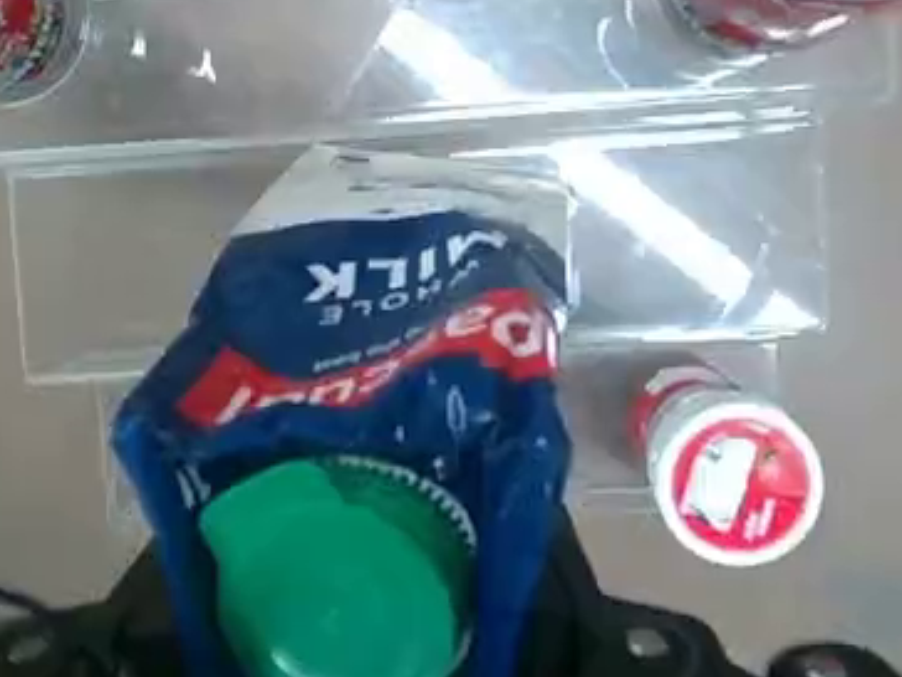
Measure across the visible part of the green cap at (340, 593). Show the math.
Physical size ~ 2.6 cm
Endpoints: (219, 593), (467, 593)
Size in the image = 467 - 219 = 248 px
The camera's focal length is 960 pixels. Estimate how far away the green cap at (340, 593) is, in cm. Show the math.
Depth = focal length * physical size / size in the image = 960 * 2.6 / 248 = 10.1 cm
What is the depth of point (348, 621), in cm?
9.9
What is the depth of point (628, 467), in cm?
42.7
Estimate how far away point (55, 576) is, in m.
0.45
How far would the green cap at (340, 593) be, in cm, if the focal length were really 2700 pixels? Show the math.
Depth = focal length * physical size / size in the image = 2700 * 2.6 / 248 = 28.3 cm
